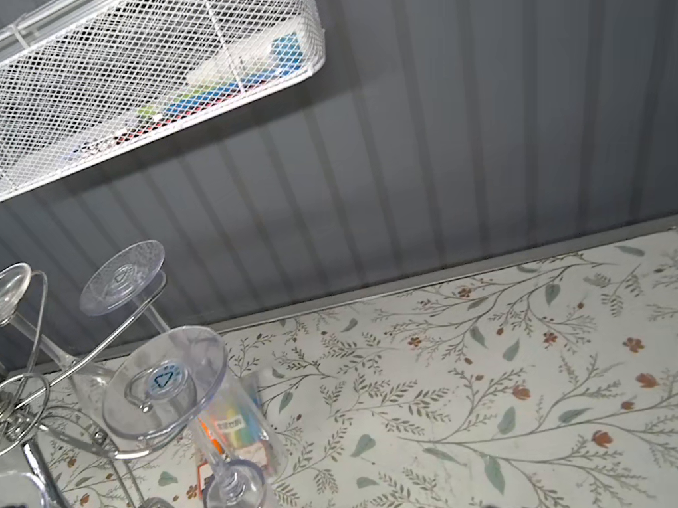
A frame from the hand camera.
Looking at the surface at 472,148 and the surface at 462,471, the one further back is the surface at 472,148.
Straight-line distance, the surface at 425,298 to the surface at 190,102: 39.2 cm.
The straight-line distance between the surface at 261,487 and the surface at 425,186 is 42.1 cm.
In the real scene, the surface at 462,471 and the surface at 112,252 are separated by 54.3 cm, point to point.
Between the surface at 425,298 and the surface at 261,487, the one more in the foreground is the surface at 261,487.
